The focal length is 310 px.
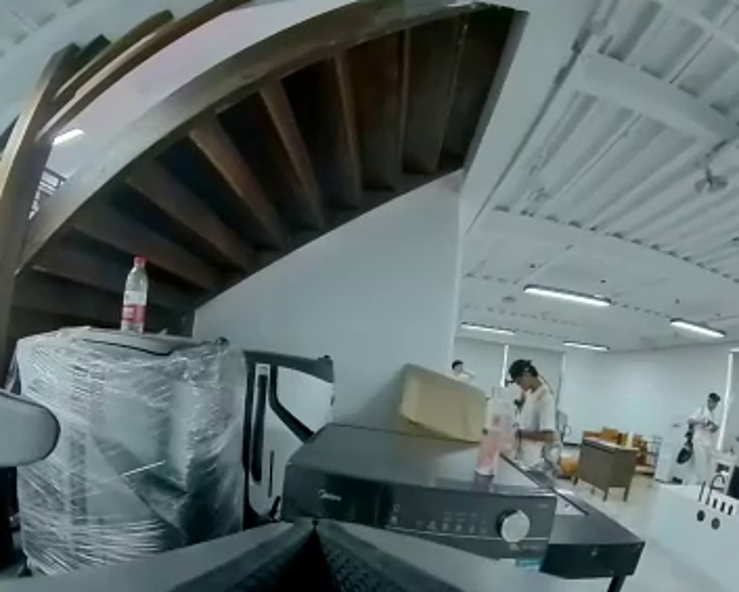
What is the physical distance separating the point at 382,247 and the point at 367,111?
2.919ft

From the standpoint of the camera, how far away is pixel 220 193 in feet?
4.491

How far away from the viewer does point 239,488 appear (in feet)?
2.966

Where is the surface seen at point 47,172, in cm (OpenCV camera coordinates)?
(-131.7, -62.2, 94.2)

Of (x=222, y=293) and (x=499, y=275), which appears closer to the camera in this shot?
(x=222, y=293)

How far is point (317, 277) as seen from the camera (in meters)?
2.093

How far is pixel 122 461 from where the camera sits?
0.552 meters

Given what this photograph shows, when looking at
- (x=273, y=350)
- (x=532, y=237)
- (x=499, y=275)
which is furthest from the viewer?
(x=499, y=275)

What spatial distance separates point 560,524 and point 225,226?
2146 millimetres

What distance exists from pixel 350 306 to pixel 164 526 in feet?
5.404

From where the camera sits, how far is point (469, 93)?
1.650 metres

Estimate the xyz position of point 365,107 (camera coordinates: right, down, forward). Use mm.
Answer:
(1, -879, 1434)

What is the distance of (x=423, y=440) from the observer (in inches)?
39.23

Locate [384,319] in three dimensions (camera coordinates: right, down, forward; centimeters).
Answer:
(9.7, 14.7, 206.6)

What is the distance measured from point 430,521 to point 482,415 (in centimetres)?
97.5

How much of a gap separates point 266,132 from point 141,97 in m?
0.517

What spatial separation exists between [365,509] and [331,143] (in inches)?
59.22

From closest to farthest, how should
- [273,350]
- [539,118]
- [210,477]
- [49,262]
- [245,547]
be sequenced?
1. [245,547]
2. [210,477]
3. [49,262]
4. [539,118]
5. [273,350]

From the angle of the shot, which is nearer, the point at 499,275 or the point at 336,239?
the point at 336,239

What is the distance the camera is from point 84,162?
886 mm

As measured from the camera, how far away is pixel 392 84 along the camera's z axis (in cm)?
129.8

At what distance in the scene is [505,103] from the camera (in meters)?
1.455

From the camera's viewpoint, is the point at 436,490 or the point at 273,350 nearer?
the point at 436,490
